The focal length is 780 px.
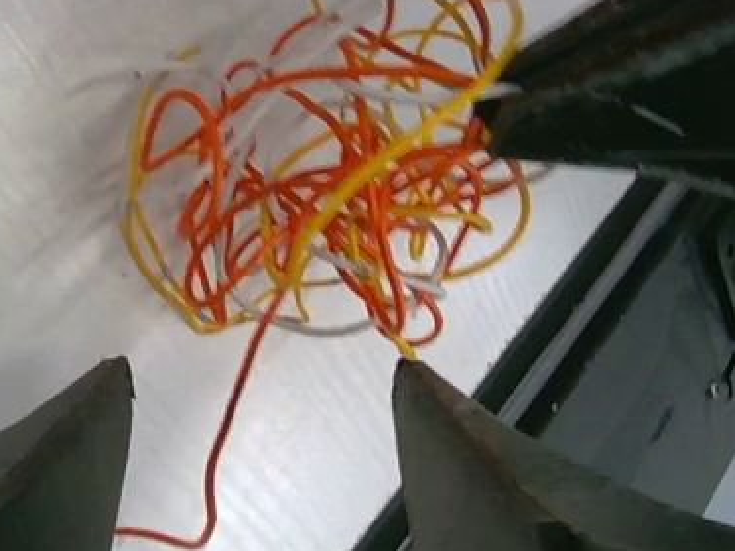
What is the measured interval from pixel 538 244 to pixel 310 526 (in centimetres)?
13.1

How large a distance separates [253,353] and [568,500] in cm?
11.7

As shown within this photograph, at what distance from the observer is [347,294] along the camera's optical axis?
220 mm

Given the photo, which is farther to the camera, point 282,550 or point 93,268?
point 282,550

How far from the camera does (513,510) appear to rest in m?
0.080

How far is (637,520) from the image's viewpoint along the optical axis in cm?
7.6

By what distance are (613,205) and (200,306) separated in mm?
199

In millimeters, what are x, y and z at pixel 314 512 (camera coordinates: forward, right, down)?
(220, -16, 69)

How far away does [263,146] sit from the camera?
0.642ft

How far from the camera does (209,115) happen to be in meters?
0.160

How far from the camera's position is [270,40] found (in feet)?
0.637

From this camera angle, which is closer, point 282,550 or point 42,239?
point 42,239

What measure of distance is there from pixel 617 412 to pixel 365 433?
138 millimetres

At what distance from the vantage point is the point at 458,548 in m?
0.102

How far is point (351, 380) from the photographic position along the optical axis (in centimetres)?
22.5

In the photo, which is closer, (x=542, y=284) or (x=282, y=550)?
(x=282, y=550)

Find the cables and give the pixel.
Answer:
(324, 199)

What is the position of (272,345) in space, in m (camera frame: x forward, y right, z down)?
(0.203, -0.026, 0.019)
